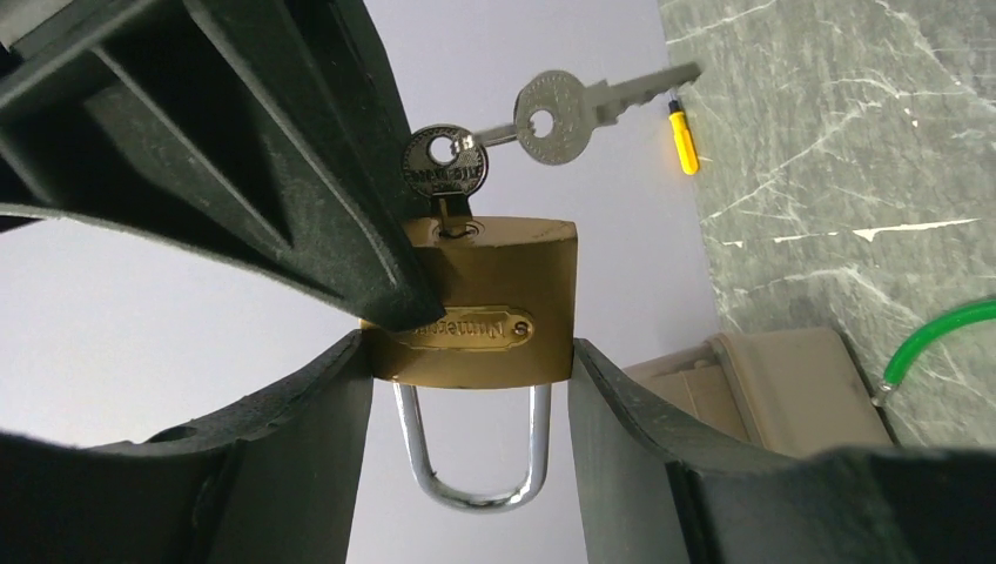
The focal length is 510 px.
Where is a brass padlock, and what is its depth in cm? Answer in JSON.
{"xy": [503, 269], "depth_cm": 12.0}
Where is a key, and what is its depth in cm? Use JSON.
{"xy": [583, 106], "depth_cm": 11.6}
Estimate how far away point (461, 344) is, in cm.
12.7
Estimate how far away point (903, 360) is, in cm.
37.8
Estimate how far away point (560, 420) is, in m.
0.687
